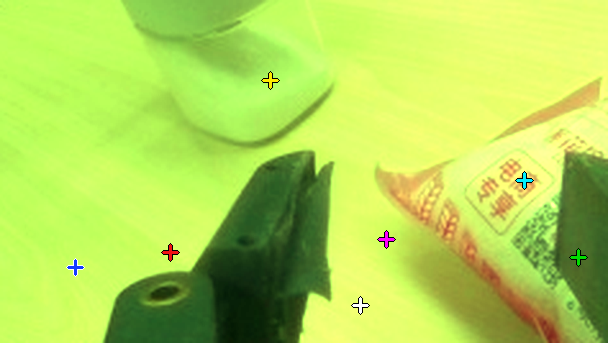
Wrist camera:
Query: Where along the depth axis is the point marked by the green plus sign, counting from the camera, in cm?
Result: 8.7 centimeters
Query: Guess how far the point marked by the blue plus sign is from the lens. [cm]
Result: 26.2 centimeters
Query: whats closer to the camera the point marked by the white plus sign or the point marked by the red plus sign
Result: the point marked by the white plus sign
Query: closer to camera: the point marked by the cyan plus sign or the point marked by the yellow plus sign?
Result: the point marked by the cyan plus sign
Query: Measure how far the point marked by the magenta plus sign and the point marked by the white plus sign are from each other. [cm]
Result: 3.0 centimeters
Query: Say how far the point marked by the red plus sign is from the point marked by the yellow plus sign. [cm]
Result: 9.1 centimeters
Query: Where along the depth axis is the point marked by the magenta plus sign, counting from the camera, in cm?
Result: 21.9 centimeters
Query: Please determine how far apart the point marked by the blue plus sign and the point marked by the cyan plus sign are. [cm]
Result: 19.8 centimeters
